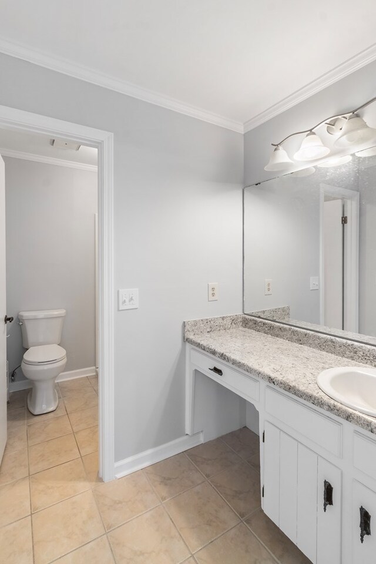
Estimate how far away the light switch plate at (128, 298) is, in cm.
171.3
